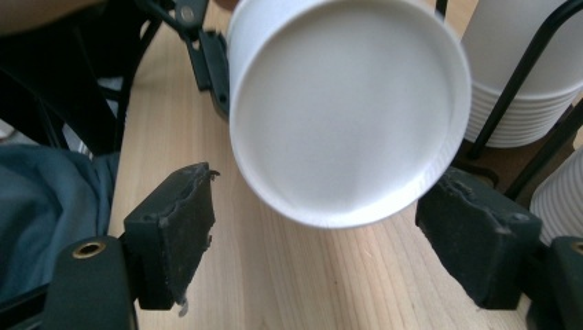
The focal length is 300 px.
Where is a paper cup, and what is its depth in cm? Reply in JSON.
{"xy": [351, 91], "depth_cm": 8.0}
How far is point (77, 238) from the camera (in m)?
0.227
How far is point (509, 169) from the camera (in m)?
0.202
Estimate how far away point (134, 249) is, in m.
0.066
